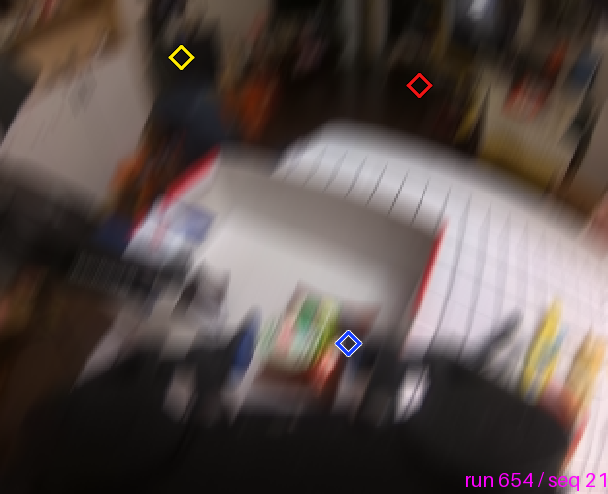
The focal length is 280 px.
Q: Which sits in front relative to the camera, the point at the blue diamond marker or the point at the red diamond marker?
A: Going with the point at the blue diamond marker.
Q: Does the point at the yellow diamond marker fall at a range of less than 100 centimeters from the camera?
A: no
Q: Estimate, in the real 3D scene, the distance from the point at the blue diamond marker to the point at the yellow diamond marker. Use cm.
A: I'd say 212.1 centimeters.
